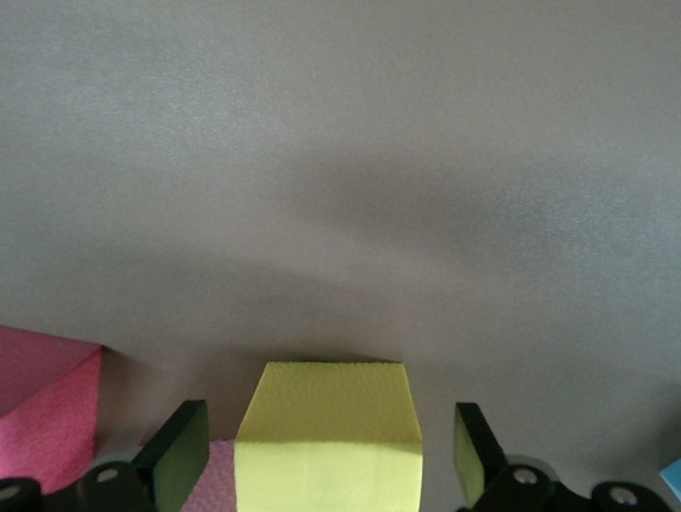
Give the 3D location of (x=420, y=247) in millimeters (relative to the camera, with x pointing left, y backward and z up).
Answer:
(-34, -193, 3)

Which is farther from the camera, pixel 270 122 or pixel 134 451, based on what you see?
pixel 134 451

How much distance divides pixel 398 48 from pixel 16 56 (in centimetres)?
14.7

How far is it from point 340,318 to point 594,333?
113 mm

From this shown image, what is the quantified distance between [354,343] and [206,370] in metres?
0.067

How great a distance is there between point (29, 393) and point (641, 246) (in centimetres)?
24.4

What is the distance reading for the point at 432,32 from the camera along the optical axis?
0.175 metres

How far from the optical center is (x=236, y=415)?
0.211 metres

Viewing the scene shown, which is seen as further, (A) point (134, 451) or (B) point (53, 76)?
(A) point (134, 451)

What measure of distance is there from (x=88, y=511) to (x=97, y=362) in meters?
0.122

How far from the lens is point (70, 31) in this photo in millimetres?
178

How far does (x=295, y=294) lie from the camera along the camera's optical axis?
0.198 metres

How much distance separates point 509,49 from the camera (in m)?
0.175

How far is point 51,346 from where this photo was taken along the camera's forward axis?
7.69 inches

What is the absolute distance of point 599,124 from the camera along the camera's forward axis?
180 mm

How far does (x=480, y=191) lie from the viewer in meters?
0.187

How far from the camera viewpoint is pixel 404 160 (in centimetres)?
18.5

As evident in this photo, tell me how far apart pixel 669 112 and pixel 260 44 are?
6.47 inches

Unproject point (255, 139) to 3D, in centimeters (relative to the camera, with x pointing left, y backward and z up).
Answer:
(3.3, -18.5, 4.6)

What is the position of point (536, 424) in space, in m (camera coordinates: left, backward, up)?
(-0.091, -0.210, -0.078)

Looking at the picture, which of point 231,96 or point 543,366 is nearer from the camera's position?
point 231,96
